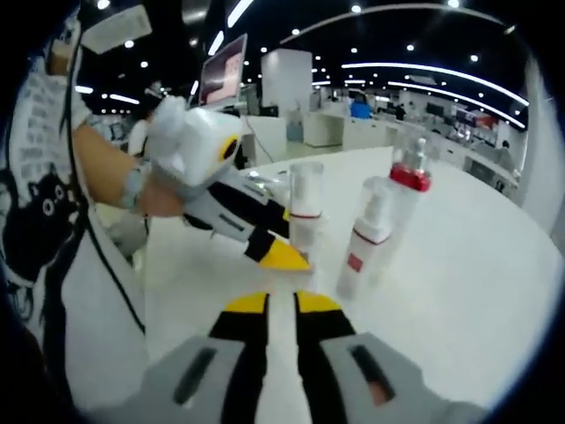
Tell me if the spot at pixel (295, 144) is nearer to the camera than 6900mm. Yes
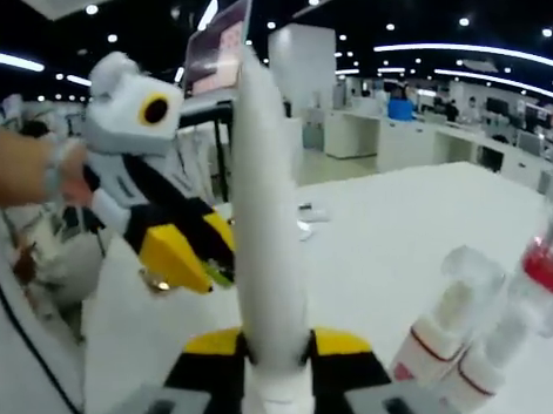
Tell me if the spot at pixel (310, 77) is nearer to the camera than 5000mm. Yes
